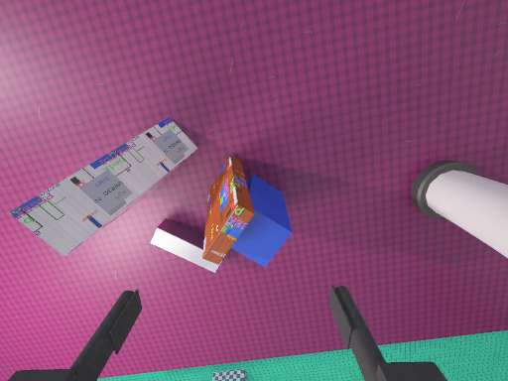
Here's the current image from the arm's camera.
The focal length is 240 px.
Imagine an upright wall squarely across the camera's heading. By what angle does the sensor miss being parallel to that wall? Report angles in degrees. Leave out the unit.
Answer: 71
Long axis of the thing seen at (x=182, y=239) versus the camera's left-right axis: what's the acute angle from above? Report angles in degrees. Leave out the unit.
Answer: 28
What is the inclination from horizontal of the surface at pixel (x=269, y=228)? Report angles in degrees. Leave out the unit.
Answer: 0
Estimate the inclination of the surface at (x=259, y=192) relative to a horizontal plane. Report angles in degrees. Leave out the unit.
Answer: 90
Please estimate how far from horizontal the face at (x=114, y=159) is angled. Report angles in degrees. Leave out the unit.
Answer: 56
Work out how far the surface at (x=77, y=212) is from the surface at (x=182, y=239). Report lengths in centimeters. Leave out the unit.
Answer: 15.6
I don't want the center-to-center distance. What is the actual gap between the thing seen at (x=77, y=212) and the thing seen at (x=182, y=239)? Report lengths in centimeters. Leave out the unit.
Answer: 4.7
